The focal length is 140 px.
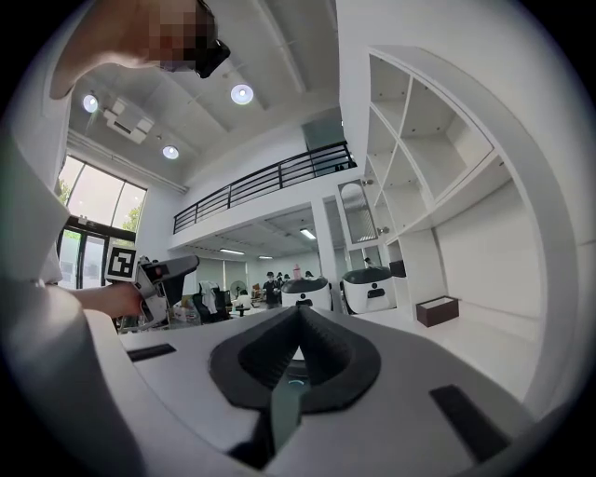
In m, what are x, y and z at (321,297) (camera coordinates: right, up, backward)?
(0.228, -0.624, -1.362)

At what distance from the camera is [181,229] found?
14.197 ft

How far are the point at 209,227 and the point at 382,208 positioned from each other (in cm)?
376.5

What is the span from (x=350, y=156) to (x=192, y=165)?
19.928ft

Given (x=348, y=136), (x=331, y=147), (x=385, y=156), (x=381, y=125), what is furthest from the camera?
(x=331, y=147)

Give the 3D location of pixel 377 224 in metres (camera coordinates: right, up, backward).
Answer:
(0.629, 0.103, -1.042)

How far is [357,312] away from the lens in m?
1.20

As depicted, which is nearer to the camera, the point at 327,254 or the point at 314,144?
the point at 327,254

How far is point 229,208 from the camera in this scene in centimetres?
334.8

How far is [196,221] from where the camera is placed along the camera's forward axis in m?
4.02

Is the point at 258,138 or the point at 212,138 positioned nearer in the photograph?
the point at 258,138

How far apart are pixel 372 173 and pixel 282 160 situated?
2639mm

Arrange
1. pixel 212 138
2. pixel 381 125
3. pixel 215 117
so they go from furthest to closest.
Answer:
pixel 212 138
pixel 215 117
pixel 381 125

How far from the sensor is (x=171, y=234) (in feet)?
14.35

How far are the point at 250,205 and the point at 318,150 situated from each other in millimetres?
1955

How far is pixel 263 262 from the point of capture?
6799 millimetres

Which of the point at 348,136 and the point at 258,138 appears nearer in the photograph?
the point at 348,136

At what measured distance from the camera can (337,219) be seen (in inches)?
152.68

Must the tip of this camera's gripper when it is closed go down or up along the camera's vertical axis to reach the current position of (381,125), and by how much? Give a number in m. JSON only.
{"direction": "up", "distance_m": 0.737}

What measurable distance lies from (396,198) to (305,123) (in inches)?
155.20

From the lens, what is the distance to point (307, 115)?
3046 millimetres

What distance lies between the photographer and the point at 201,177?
178.42 inches

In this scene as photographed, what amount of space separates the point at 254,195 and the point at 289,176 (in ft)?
3.15

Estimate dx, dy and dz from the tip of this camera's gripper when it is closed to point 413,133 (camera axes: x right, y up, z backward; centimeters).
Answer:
(46.3, 46.5, -28.1)

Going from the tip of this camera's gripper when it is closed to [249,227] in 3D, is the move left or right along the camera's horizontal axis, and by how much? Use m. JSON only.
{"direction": "left", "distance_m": 1.412}

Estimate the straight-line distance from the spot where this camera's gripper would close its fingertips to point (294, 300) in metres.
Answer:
1.40

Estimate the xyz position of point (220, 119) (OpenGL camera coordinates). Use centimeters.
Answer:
(-267.4, 395.7, -353.3)
